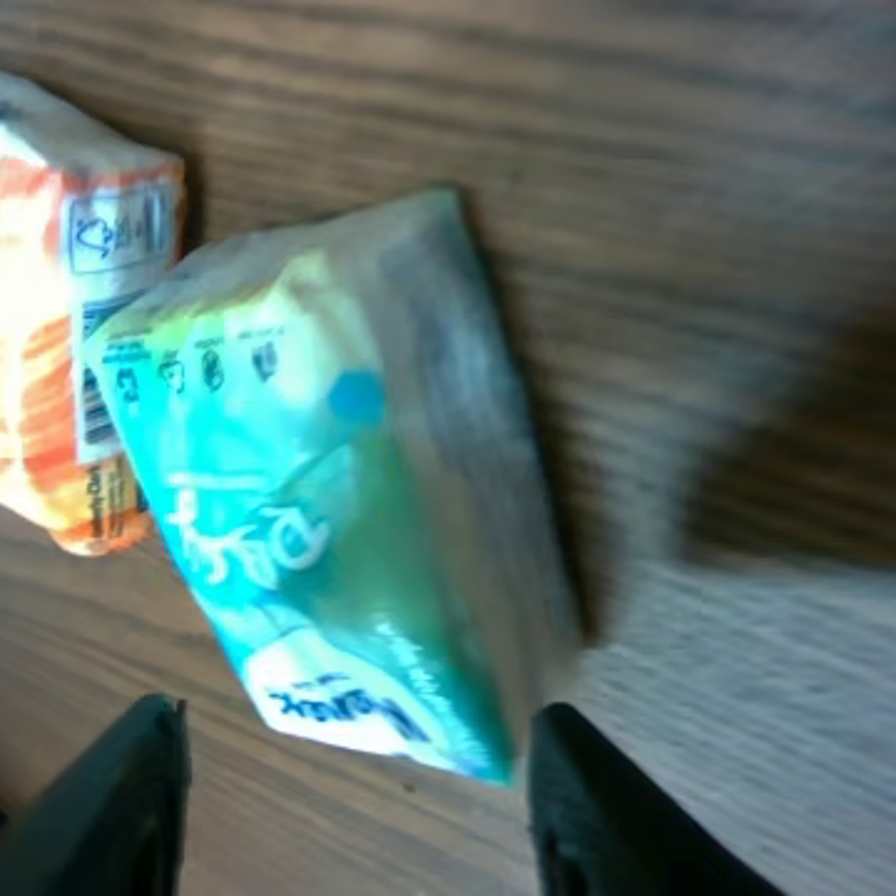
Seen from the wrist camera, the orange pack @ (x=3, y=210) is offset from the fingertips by 4.9 centimeters left.
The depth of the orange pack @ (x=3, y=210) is 10.5 centimeters.
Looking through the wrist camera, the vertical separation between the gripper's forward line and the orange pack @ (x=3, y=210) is 5.5 centimeters up.
